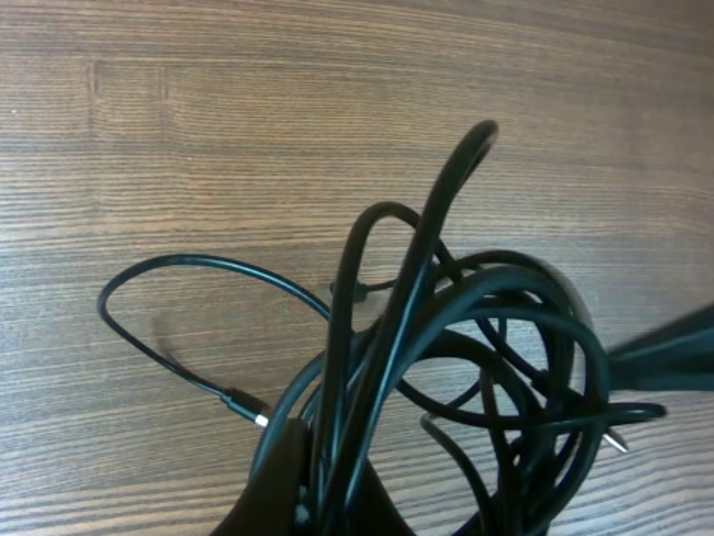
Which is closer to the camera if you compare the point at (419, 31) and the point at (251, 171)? the point at (251, 171)
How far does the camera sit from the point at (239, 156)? roughly 275mm
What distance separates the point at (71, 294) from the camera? roughly 237mm
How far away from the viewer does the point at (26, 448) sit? roughly 223mm
